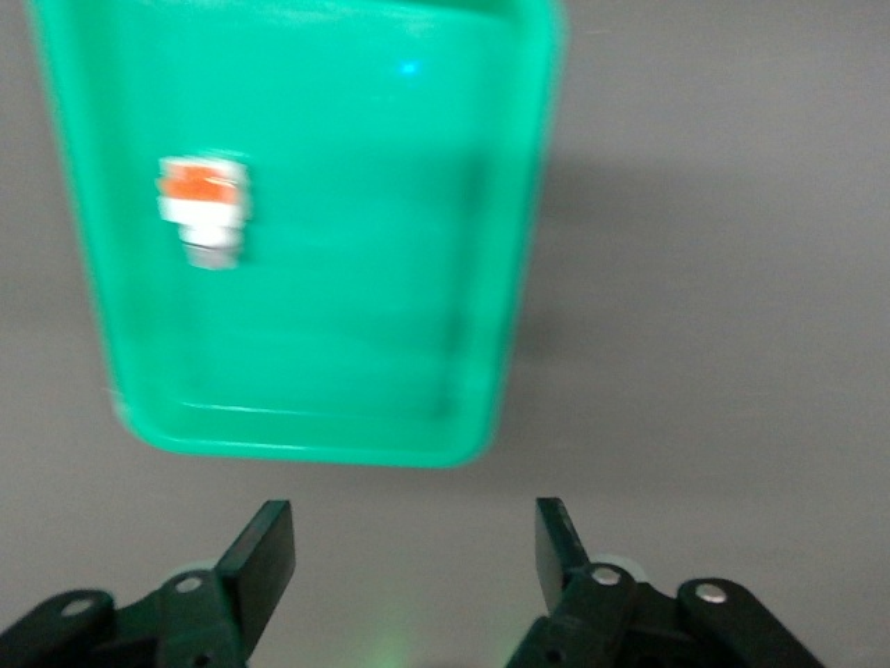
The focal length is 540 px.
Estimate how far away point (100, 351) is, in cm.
38.9
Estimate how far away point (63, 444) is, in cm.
42.7
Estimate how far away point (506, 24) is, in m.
0.293
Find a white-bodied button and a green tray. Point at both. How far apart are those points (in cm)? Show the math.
White-bodied button: pixel (203, 210), depth ≈ 31.6 cm
Green tray: pixel (515, 210), depth ≈ 32.4 cm
Offset across the image ≈ 18.4 cm
Depth offset = 32.4 - 31.6 = 0.8 cm
Straight-line distance = √(offset across the image² + depth offset²) = √(18.4² + 0.8²) = 18.4 cm
